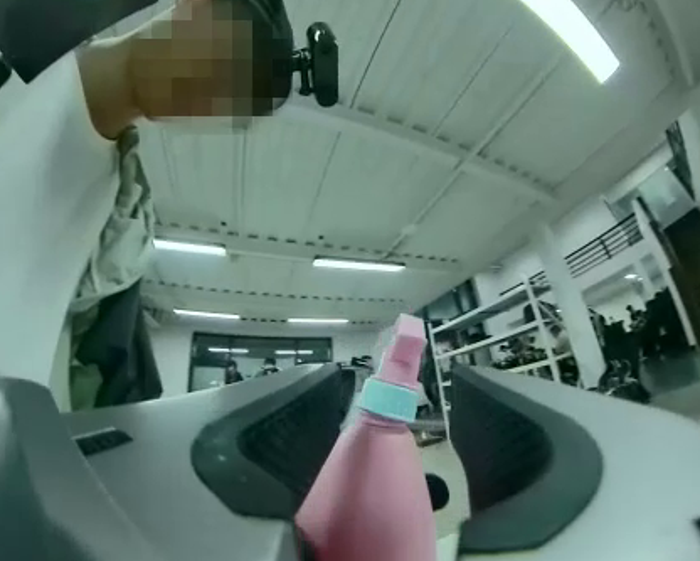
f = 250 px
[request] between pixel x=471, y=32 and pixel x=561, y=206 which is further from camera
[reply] Pixel x=561, y=206.
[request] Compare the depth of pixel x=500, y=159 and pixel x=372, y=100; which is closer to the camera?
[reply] Looks like pixel x=372, y=100.
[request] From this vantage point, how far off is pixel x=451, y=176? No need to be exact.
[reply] About 7 feet.
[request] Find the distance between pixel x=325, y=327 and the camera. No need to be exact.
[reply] It's 18 feet away.
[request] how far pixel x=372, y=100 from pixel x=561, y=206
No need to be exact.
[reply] That's roughly 8 feet.
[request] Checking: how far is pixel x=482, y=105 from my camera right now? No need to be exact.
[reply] Roughly 5 feet.
